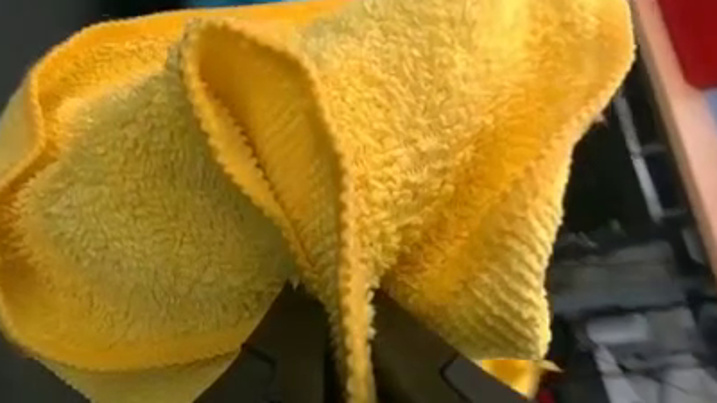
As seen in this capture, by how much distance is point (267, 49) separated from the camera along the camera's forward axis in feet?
0.294

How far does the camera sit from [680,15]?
1970 mm

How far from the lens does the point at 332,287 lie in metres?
0.088

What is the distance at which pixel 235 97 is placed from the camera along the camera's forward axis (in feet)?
0.307

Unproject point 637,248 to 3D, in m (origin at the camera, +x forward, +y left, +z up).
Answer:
(2.473, -1.104, -0.187)

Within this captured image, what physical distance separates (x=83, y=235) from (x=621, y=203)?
258.1cm

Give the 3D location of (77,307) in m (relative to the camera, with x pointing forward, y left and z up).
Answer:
(0.103, 0.053, -0.020)

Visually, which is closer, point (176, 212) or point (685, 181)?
point (176, 212)

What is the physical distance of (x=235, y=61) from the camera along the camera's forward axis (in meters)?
0.092

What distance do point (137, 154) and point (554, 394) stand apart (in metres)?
2.123

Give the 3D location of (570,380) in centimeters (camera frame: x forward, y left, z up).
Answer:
(205.7, -70.7, -60.6)

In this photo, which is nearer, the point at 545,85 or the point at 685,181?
the point at 545,85

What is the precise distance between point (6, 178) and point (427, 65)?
7.8cm

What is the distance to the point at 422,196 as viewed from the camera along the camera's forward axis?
0.094 meters

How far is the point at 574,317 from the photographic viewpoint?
99.01 inches

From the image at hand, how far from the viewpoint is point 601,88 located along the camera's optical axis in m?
0.104

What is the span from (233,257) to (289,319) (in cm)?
2.1

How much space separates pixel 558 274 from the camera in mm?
2621

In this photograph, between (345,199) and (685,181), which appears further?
(685,181)
